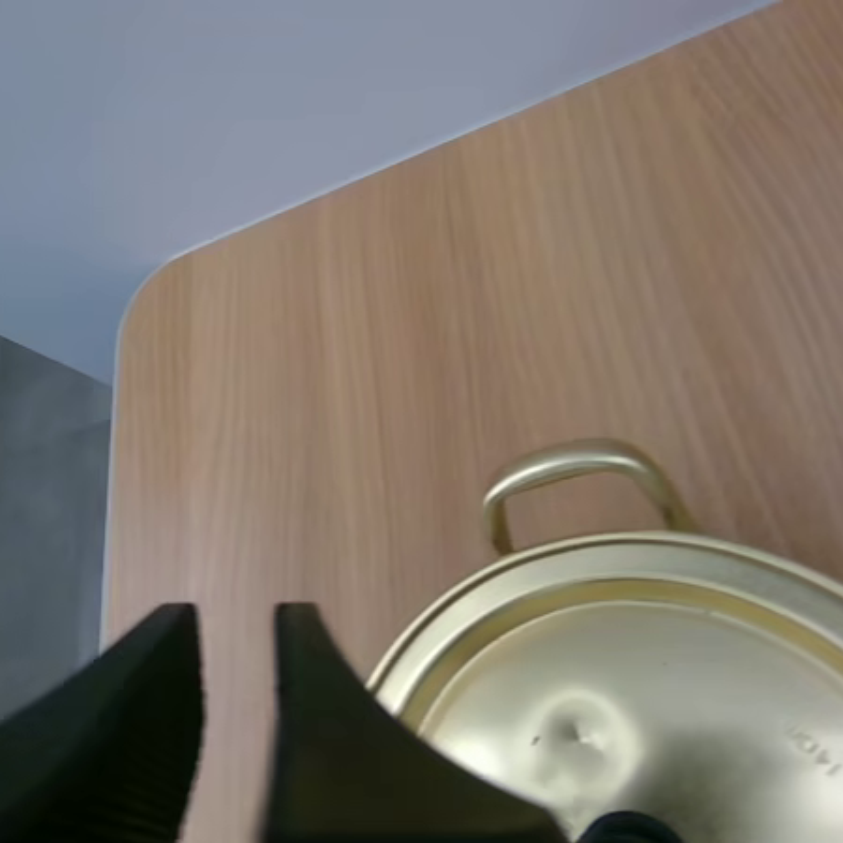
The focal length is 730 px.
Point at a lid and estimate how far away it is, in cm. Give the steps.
Position in the image: (692, 682)
Opposite edges: (624, 809), (736, 545)
Size in pixels = √((736 − 624)² + (809 − 545)²) = 287 px
Physical size ≈ 7.3 cm
Distance = focal length × physical size / size in pixels = 730 × 7.3 / 287 = 18.6 cm
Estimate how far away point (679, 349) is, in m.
0.28
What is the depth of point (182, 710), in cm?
11.2
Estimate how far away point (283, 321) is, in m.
0.38
